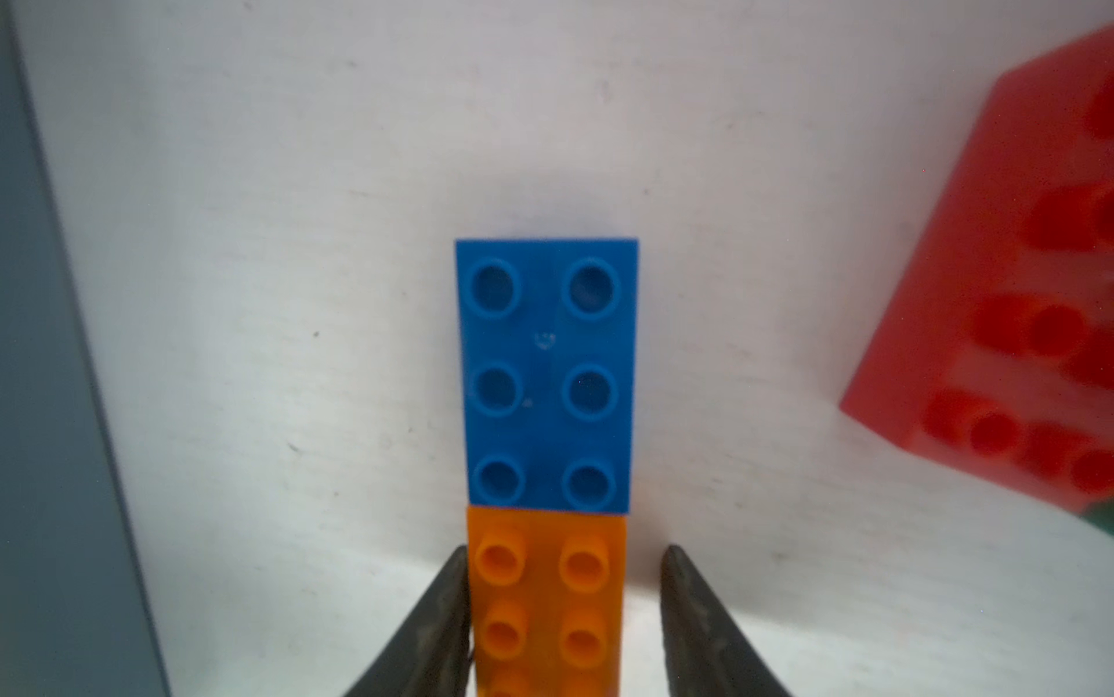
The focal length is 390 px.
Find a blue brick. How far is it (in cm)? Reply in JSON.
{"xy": [546, 373], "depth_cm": 6.7}
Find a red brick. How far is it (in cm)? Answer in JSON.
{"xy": [1012, 290], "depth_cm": 6.1}
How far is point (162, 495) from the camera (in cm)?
10.7
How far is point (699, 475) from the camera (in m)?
0.091
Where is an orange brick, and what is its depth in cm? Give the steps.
Pixel: (546, 596)
Opposite edges: (471, 601), (622, 601)
Apparent size = 622 - 471 = 151 px
Actual size ≈ 3.0 cm
Distance from the camera = focal length * actual size / apparent size = 390 * 3.0 / 151 = 7.7 cm
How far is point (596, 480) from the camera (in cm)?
7.0
